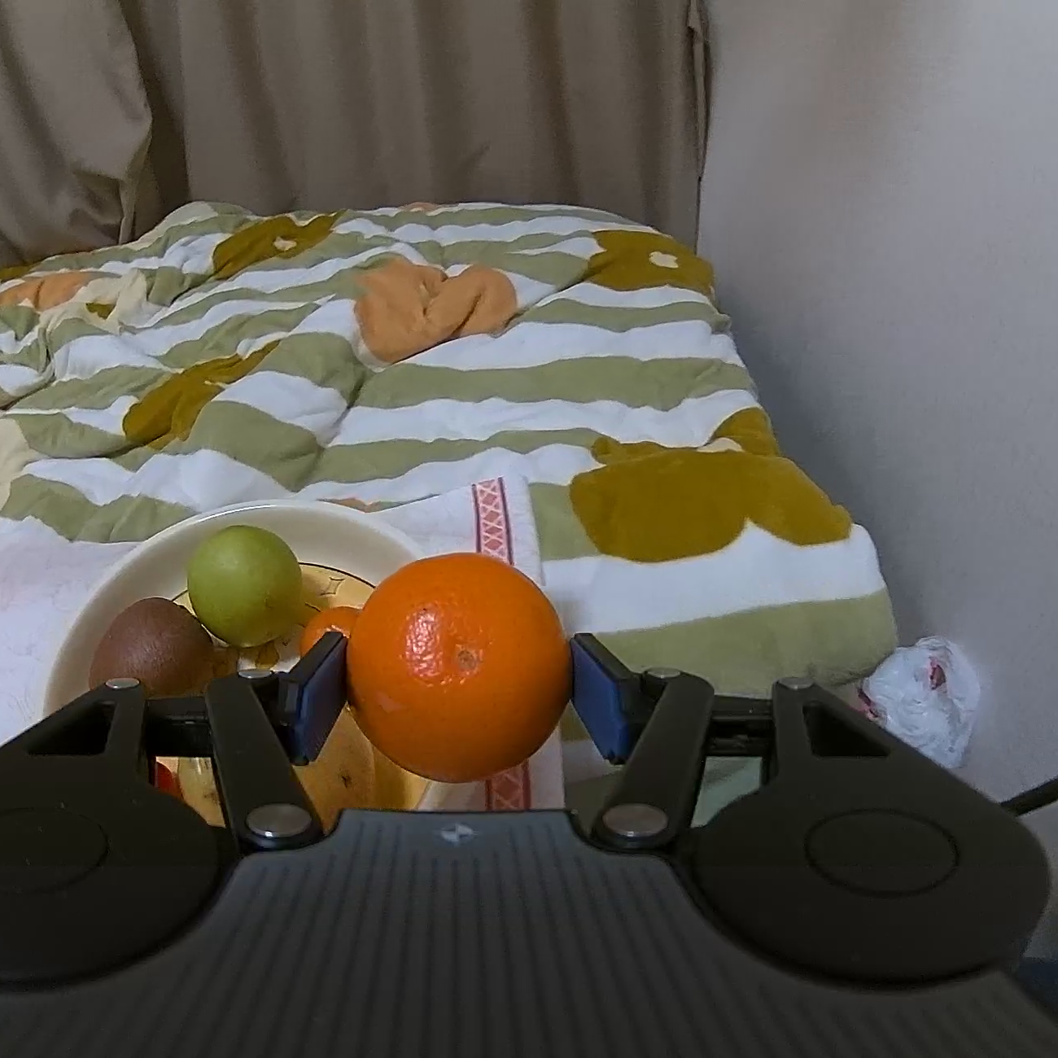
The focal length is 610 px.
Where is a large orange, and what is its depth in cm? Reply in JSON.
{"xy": [456, 652], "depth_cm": 11.8}
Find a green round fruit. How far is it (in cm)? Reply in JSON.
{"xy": [244, 578], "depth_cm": 24.0}
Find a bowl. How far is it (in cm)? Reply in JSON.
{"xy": [344, 548], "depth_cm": 28.5}
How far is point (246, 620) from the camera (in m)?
0.24
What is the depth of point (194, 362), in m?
0.77
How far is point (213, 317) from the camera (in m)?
0.84
